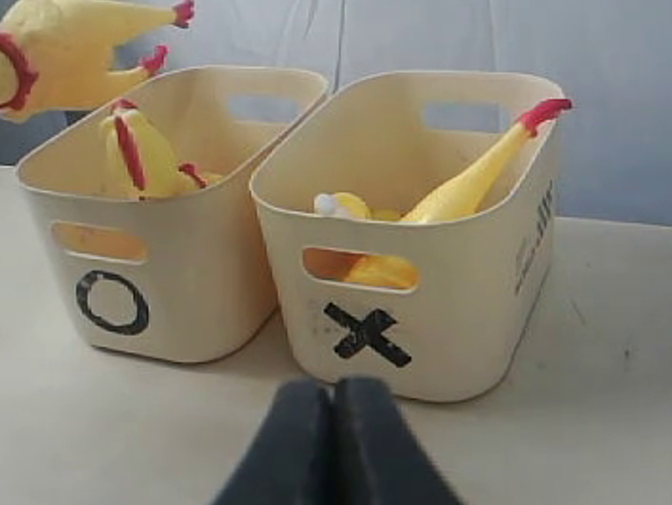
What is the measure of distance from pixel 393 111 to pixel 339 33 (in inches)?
10.28

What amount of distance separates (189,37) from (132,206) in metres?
0.573

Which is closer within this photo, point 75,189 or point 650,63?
point 75,189

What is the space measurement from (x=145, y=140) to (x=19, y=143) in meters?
0.948

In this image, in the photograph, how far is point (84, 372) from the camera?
707mm

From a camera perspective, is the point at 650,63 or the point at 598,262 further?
the point at 650,63

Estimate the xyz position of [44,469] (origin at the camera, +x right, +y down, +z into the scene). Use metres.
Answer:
(-0.189, 0.140, 0.620)

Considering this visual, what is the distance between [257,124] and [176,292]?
0.758ft

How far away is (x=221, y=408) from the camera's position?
65.2cm

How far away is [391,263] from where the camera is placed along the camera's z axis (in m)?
0.587

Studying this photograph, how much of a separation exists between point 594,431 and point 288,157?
275 mm

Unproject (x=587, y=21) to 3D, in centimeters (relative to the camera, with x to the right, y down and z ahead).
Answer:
(23.2, -21.3, 85.8)

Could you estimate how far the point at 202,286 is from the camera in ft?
2.140

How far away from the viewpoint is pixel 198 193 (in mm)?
612

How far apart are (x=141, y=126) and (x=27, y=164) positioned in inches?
4.86

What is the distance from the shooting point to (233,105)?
0.846 m

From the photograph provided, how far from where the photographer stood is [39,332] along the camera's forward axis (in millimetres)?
761

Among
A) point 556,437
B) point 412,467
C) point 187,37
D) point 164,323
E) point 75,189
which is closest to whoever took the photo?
point 412,467

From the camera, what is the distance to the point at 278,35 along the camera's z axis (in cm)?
105.0

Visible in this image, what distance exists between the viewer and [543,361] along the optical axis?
0.653m

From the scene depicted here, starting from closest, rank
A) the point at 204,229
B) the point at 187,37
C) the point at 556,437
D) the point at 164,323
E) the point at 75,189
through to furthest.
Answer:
1. the point at 556,437
2. the point at 204,229
3. the point at 164,323
4. the point at 75,189
5. the point at 187,37

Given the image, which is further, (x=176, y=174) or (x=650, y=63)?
(x=650, y=63)

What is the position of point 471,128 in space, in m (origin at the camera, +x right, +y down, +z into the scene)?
(0.118, -0.108, 0.811)
